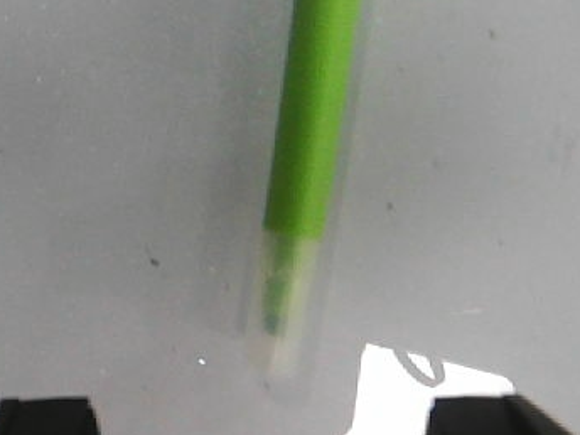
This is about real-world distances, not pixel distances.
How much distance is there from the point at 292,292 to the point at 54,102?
8.1 cm

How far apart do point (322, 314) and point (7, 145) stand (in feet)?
0.314

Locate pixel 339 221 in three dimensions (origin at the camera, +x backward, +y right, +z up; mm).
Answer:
(-221, 13, -1)

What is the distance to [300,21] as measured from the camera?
0.685 feet

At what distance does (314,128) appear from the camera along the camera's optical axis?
0.207m

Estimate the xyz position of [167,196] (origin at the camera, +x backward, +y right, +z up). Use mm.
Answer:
(-220, -33, 6)

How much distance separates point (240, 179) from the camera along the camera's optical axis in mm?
220

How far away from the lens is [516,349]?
223 millimetres

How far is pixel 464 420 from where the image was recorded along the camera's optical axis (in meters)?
0.104

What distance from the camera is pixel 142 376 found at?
0.735 ft

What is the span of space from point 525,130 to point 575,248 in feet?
0.110

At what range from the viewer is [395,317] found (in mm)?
222

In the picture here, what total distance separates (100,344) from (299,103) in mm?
84

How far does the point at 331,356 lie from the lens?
0.223 metres

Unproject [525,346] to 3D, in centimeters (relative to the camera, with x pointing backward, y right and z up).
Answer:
(-22.3, 6.2, -3.4)

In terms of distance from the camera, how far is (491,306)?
0.222 m

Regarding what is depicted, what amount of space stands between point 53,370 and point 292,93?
0.099 meters

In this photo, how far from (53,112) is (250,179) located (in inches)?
2.18
